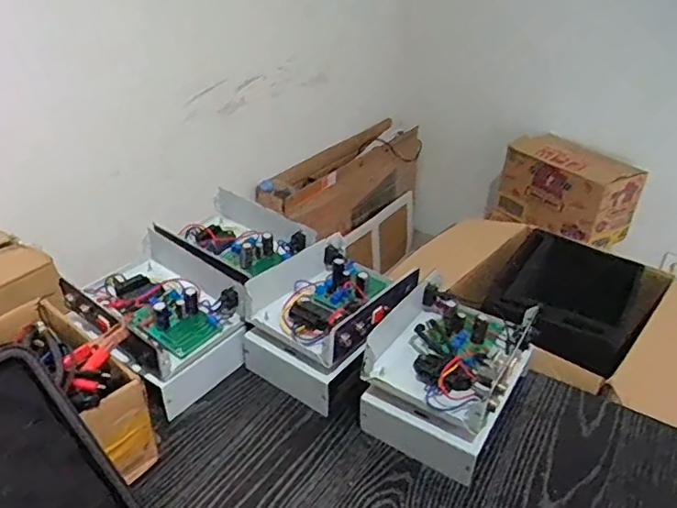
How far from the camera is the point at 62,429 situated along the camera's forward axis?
0.428 metres

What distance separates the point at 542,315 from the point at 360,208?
50.68 inches

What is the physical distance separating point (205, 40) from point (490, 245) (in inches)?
37.68

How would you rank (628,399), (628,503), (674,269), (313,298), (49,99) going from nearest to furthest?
(628,503) → (313,298) → (628,399) → (49,99) → (674,269)

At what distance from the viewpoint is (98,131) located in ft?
5.368

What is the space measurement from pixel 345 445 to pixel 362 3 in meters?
1.220

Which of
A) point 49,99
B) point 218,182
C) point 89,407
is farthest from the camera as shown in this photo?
point 218,182

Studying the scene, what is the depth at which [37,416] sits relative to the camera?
1.374ft

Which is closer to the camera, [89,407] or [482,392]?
[89,407]

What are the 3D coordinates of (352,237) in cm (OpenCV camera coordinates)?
(5.5, -6.6, 218.1)

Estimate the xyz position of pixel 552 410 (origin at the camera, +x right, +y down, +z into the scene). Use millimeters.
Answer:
(276, 202, 722)

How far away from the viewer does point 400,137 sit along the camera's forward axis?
7.044ft

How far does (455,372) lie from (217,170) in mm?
1328

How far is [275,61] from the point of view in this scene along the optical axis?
179.4 centimetres

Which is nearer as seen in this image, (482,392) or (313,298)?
(482,392)

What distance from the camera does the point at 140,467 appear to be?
621 mm

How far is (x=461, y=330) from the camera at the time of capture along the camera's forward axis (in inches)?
28.08

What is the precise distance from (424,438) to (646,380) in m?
0.571

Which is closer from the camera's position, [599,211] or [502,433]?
[502,433]

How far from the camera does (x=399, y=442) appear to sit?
0.657 metres

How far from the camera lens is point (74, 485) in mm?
428

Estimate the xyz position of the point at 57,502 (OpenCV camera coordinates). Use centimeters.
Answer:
(-21.0, 18.5, 41.8)

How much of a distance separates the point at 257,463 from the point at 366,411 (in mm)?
139
